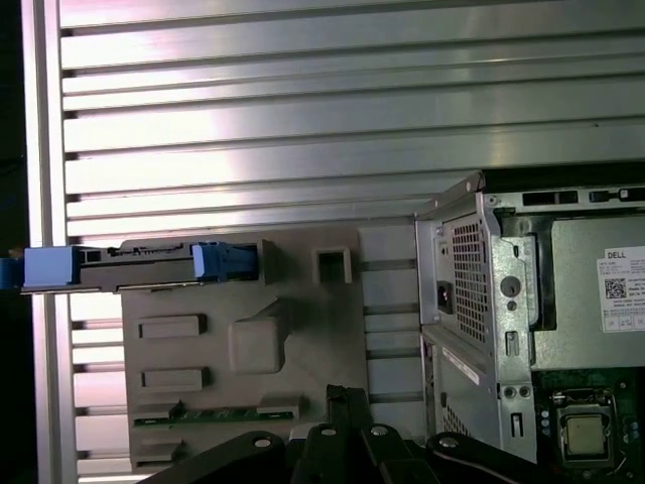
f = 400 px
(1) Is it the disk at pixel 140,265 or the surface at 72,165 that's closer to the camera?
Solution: disk at pixel 140,265
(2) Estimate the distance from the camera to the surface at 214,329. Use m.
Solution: 0.358
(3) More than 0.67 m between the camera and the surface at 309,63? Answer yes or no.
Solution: no
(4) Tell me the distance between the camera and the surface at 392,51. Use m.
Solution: 0.368
